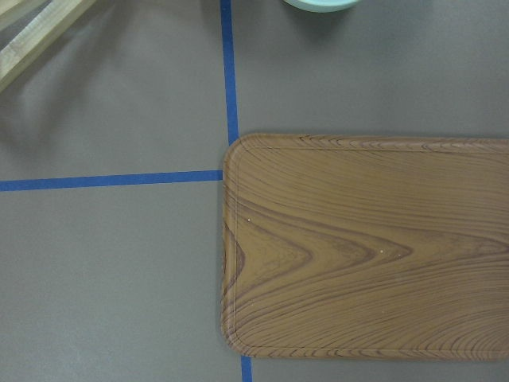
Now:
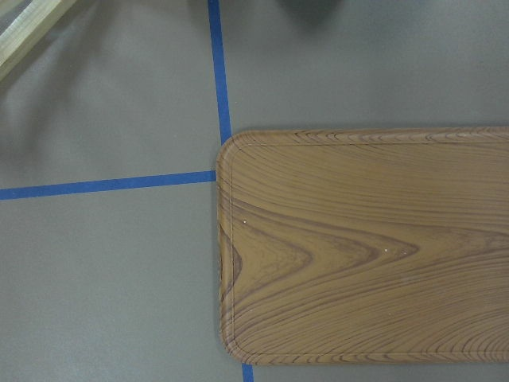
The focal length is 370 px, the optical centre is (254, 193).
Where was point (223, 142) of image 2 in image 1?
[230, 143]
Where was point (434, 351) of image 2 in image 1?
[424, 348]
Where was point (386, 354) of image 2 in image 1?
[378, 350]
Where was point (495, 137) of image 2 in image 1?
[488, 148]
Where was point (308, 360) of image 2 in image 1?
[305, 354]
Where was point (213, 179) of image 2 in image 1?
[220, 178]
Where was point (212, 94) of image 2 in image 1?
[222, 97]
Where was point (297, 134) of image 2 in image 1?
[301, 138]
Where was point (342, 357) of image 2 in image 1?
[337, 352]
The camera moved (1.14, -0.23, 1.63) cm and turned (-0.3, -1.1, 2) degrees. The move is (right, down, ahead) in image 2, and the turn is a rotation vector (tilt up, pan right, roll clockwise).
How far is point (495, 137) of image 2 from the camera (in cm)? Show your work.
In image 1: (488, 148)
Lens distortion: small
Without the rotation = (488, 148) rotated by (0.3, 1.1, -2) degrees = (496, 137)
Parallax in x = 496 - 495 = 1 px, too small to triangulate
Depth by eye ≈ 33.0 cm
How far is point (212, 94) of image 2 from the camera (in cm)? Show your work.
In image 1: (222, 97)
Lens distortion: small
Without the rotation = (222, 97) rotated by (0.3, 1.1, -2) degrees = (226, 96)
Parallax in x = 226 - 212 = 14 px
Pixels from centre = 226 - 254 = -28 px
Depth = (focal length * move right - pixels from centre * move ahead) / parallax = (370 * 1.14 - (-28) * 1.63) / 14 = (421.8 - (-45.64)) / 14 = 467.44 / 14 = 33.4 cm
